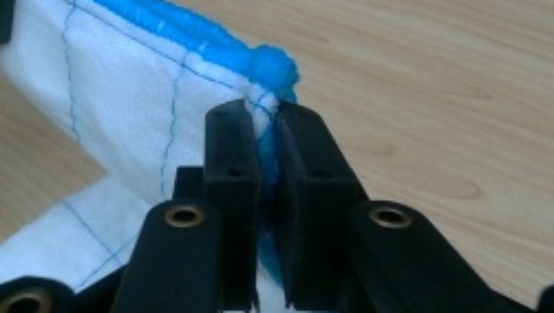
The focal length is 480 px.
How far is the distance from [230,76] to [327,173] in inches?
1.29

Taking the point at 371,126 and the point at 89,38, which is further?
the point at 371,126

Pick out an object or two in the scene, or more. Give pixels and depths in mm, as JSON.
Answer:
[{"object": "cloth", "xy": [120, 89], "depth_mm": 114}]

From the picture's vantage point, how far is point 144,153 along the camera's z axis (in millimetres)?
119

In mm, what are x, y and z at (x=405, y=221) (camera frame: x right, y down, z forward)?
(18, 9, 74)

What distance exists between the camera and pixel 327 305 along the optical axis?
3.23 inches

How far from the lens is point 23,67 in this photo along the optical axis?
0.138 metres

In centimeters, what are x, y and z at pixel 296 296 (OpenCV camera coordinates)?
(0.3, 2.3, 8.1)

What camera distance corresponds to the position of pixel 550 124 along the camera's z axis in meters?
0.262

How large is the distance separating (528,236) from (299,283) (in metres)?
0.176

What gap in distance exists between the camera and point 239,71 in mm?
98

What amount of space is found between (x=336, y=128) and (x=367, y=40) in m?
0.078

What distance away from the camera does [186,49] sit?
9.9 centimetres

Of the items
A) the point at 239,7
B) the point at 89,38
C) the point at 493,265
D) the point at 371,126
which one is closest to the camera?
the point at 89,38

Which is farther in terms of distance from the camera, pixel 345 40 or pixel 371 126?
pixel 345 40

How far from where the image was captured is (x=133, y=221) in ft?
0.695

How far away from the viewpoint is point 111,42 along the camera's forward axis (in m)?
0.112

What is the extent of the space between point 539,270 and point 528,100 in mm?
101
